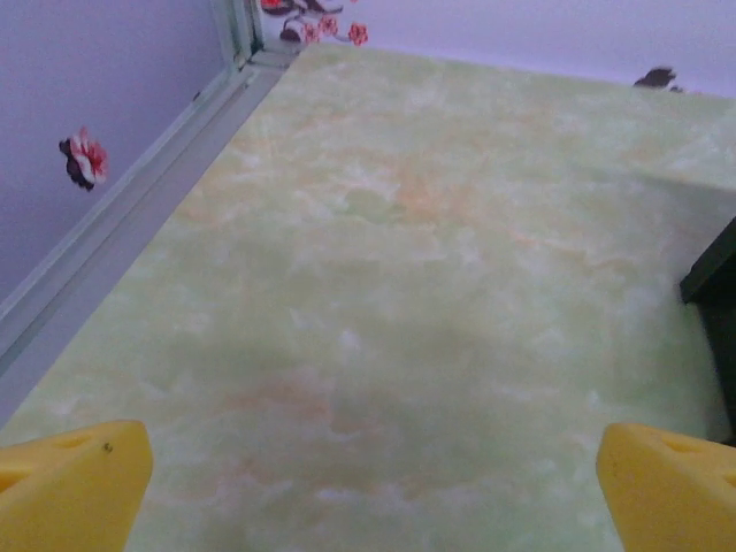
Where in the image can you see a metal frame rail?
(173, 173)

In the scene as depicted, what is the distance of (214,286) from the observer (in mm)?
242

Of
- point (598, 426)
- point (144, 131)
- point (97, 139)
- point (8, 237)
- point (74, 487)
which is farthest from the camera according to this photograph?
point (144, 131)

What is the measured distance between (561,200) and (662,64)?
22.9 cm

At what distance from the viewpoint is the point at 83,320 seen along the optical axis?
9.32 inches

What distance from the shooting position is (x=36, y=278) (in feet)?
0.933

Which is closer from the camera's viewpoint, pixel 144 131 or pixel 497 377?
pixel 497 377

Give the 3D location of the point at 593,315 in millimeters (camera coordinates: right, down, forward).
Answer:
(117, 21, 233)

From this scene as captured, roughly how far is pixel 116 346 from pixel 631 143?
36.3 cm

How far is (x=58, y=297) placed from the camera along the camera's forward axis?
258 mm

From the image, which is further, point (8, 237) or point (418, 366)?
point (8, 237)

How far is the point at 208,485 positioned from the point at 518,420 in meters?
0.132

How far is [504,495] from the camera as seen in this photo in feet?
0.583

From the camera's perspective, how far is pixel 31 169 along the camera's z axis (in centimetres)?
28.7

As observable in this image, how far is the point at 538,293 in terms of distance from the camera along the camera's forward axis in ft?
0.794

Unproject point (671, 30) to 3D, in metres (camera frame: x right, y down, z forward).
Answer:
(0.259, -0.210, 0.383)

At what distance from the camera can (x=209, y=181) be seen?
298 mm

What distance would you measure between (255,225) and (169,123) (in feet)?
0.668
